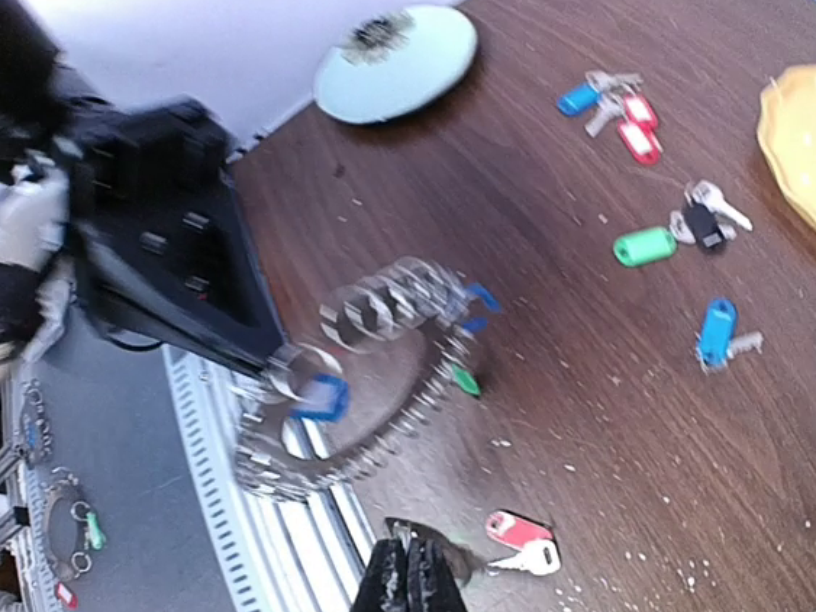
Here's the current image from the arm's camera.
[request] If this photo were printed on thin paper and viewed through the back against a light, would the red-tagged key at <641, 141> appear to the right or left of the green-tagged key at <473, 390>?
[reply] left
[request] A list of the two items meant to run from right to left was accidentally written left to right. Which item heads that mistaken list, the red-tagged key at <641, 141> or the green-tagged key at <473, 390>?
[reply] the green-tagged key
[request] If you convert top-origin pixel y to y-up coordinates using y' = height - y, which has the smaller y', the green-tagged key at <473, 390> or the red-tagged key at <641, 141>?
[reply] the green-tagged key
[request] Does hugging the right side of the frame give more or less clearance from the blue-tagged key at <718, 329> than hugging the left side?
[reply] less
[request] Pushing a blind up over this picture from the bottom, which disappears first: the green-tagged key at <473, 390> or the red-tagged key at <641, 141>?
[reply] the green-tagged key
